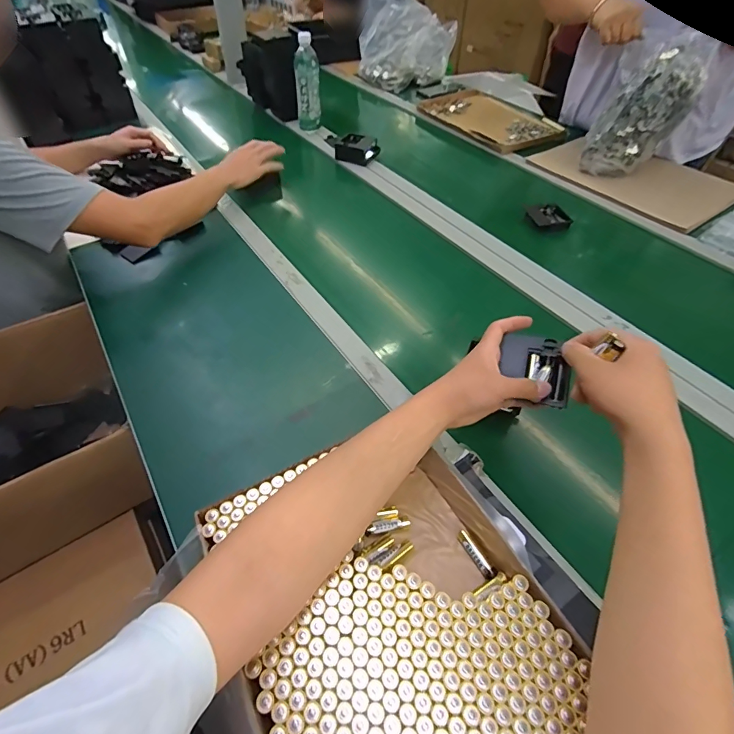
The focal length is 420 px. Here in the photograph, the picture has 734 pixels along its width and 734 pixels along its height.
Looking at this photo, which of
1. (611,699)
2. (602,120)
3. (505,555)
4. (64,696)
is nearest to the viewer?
(64,696)

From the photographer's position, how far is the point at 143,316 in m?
0.67

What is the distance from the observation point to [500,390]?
447 mm

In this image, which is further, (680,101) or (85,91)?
(85,91)

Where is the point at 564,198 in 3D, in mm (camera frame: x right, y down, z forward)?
(563, -482, 1198)

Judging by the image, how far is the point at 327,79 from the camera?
1582 millimetres

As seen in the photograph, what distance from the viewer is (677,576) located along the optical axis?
309 millimetres

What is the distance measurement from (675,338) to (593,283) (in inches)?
10.06

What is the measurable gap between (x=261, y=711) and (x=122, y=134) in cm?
115.7

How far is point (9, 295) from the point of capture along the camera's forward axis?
31.60 inches

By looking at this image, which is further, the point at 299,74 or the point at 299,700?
the point at 299,74

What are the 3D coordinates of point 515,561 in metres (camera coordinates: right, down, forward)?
(0.147, 0.194, 0.422)

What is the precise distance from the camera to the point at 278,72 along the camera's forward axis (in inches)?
46.58

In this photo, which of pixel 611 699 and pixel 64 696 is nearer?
pixel 64 696

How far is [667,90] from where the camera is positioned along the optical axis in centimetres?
87.5

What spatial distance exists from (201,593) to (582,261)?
4.090ft

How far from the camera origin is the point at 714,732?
0.25 m

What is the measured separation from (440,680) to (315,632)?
0.11 m

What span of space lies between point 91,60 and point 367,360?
1162 mm

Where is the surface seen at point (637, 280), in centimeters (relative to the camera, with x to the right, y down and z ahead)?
(71.5, -23.1, 111.8)

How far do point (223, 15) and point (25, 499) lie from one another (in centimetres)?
155.6

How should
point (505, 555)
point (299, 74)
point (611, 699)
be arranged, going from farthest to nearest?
point (299, 74)
point (505, 555)
point (611, 699)

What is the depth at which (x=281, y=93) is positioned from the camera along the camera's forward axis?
1243 mm
